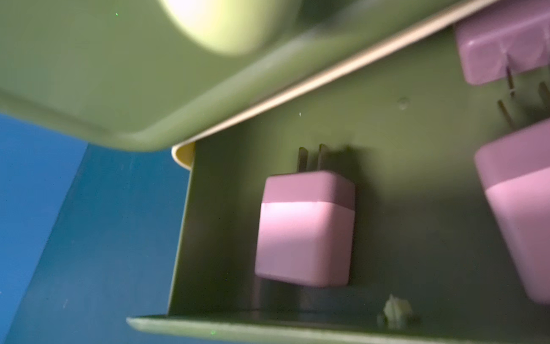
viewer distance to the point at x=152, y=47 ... 79 millimeters.
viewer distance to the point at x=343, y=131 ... 127 millimeters.
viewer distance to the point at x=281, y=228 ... 112 millimeters.
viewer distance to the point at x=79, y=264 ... 358 millimeters.
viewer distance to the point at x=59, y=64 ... 86 millimeters.
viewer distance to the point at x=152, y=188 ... 298 millimeters.
